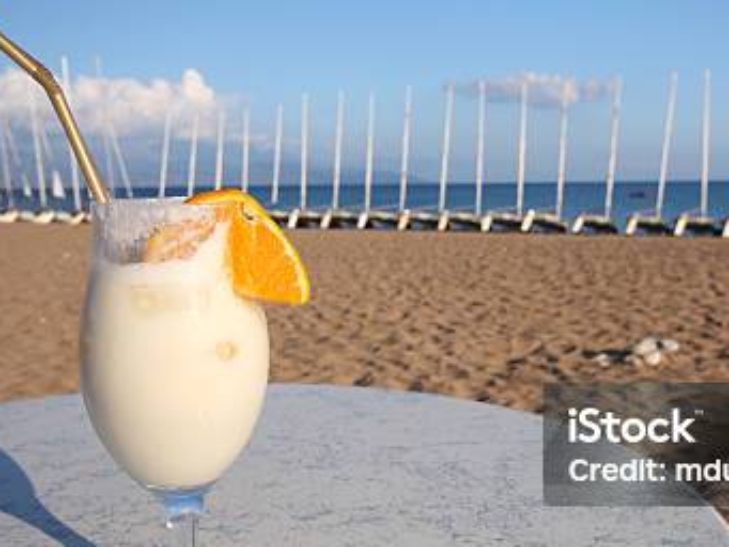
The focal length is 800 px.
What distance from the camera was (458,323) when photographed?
6.08 meters

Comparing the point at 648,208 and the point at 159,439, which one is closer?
the point at 159,439

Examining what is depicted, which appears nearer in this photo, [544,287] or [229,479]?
[229,479]

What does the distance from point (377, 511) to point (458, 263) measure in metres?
9.94

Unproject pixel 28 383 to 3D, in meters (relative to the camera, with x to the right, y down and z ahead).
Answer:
(-1.93, 0.64, 4.77)

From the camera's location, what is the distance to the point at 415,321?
6.21 m

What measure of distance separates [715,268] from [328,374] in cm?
639

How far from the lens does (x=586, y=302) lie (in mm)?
6950

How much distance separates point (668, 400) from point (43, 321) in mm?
4934

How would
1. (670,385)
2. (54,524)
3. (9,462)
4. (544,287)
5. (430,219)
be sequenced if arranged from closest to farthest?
(54,524) < (9,462) < (670,385) < (544,287) < (430,219)

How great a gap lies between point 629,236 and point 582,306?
35.5ft

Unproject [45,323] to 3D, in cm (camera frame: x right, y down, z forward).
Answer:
(-251, 40, 656)

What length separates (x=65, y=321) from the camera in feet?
21.7

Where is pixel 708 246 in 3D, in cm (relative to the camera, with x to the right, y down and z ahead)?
(553, -43, 1251)

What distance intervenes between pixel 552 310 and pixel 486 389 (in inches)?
102

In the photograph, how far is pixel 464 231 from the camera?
18991 mm

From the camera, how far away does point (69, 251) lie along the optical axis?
12.9 meters

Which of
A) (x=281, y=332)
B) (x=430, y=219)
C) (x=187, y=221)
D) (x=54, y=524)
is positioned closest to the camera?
(x=187, y=221)

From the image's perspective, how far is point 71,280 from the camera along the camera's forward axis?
9.11 m

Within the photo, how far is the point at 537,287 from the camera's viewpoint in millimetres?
8067

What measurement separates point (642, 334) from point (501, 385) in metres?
1.69

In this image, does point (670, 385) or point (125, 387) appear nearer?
point (125, 387)

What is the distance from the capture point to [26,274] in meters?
9.84
